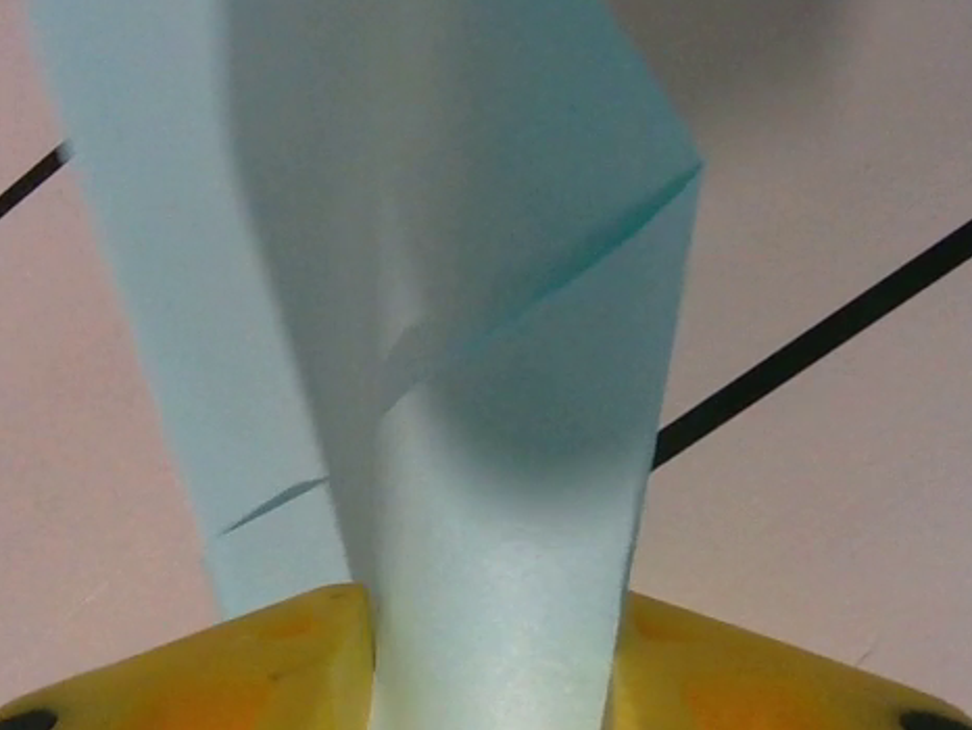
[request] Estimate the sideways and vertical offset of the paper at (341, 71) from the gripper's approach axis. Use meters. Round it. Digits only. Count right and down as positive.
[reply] [-0.02, -0.05]
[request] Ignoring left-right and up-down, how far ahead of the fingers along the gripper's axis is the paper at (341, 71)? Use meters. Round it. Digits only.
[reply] 0.06
